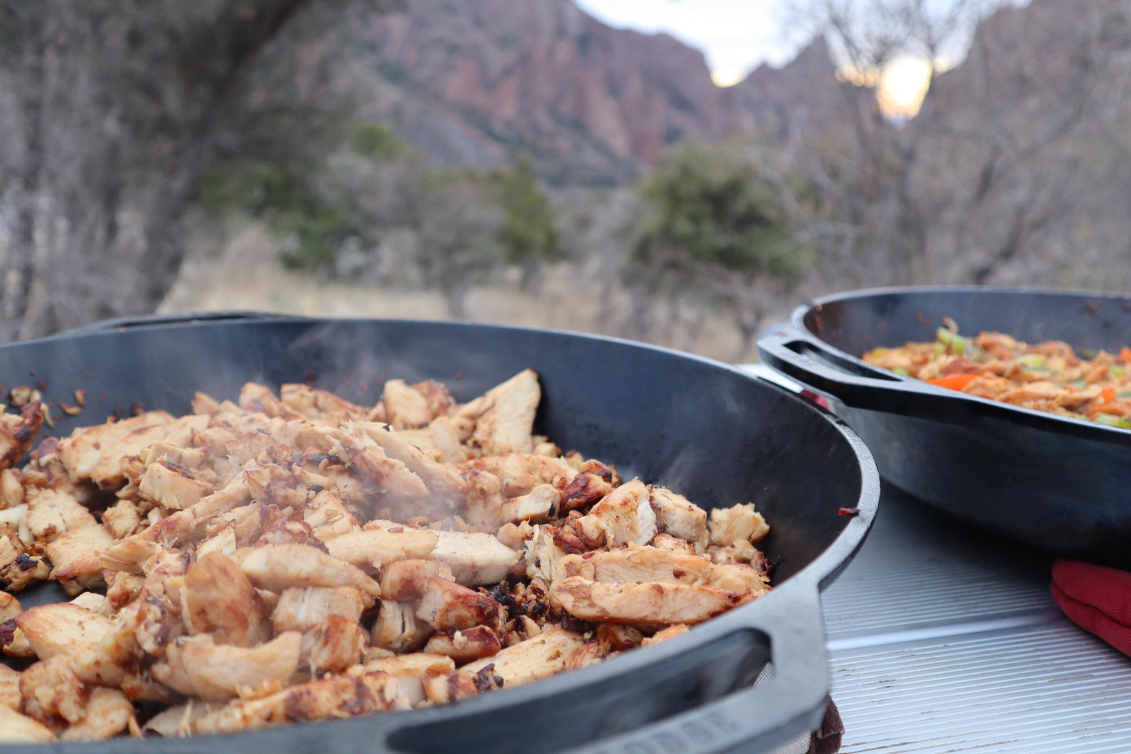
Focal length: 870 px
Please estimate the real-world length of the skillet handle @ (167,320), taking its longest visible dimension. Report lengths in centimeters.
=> Looks like 14.3 centimeters.
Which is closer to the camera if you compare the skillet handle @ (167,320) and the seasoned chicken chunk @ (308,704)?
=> The seasoned chicken chunk, by the look of it.
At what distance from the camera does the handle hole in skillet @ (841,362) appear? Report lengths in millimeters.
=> I'd say 437 millimeters.
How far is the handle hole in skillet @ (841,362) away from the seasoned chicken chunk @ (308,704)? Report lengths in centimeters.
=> Around 29.9 centimeters.
